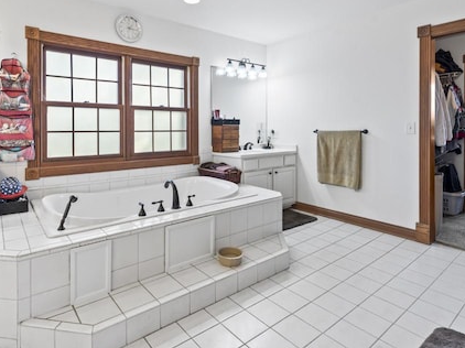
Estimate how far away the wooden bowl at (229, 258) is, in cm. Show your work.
Opposite edges: (217, 257), (242, 257)
Physical size ≈ 20.3 cm
Size in pixels = 242 - 217 = 25 px
Focal length ≈ 290 px
Distance = focal length * physical size / size in pixels = 290 * 20.3 / 25 = 235.5 cm
